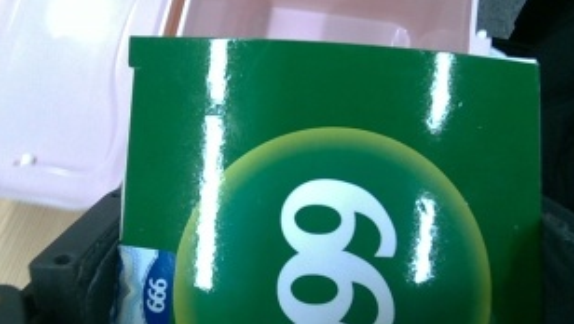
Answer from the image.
Camera-to-green box at (327, 226) range, in millimeters?

approximately 72 millimetres

Report the depth value at the point at (401, 15). Measure in millimeters.

approximately 344 millimetres

What is the distance between the camera and the point at (444, 302), in millimeters?

approximately 72 millimetres

Find the distance between the point at (561, 2) and the camera. Measure in millimeters.

approximately 510 millimetres

Find the distance between the point at (284, 319) and the camera. Measure in millimeters.

approximately 70 millimetres

What's the z-distance of the point at (13, 218) from the camera, in millimeters?

approximately 320 millimetres

Could you estimate how far the point at (528, 40) is from the camera, in millimeters?

approximately 578 millimetres

Can you tell how far the point at (40, 125) is from the camera, in millimeters?

approximately 246 millimetres

